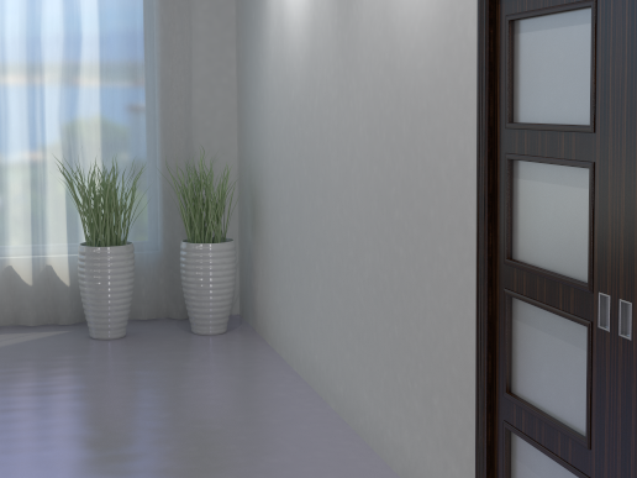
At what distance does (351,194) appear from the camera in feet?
17.5

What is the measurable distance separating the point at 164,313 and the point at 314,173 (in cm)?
264

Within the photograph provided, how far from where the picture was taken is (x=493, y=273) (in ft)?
12.5

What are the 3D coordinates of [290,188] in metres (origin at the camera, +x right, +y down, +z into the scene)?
(-0.17, -0.30, 6.57)

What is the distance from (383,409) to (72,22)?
415 centimetres

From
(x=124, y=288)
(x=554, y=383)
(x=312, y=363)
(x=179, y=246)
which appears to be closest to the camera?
(x=554, y=383)

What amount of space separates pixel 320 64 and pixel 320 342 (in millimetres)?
1510

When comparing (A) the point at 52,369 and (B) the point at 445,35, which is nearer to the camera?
(B) the point at 445,35

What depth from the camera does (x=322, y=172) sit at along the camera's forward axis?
584 cm

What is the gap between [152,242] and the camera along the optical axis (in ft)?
26.5

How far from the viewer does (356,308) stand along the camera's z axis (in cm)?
534

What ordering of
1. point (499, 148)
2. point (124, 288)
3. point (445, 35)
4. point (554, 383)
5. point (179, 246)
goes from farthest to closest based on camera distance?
point (179, 246) → point (124, 288) → point (445, 35) → point (499, 148) → point (554, 383)

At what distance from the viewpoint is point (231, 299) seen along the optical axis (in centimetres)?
768

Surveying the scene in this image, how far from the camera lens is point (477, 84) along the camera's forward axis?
378 centimetres

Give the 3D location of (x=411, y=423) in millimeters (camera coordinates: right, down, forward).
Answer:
(384, 762, 4617)

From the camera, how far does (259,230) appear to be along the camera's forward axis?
7.52 metres

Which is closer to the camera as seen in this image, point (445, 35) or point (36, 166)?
point (445, 35)

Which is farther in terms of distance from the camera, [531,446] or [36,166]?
[36,166]

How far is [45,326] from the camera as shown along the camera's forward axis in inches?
312

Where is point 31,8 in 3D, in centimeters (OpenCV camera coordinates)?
(-205, -165, 765)

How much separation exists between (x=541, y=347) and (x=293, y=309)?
10.6 ft

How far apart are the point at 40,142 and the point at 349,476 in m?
4.07

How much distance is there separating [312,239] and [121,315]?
6.49 feet
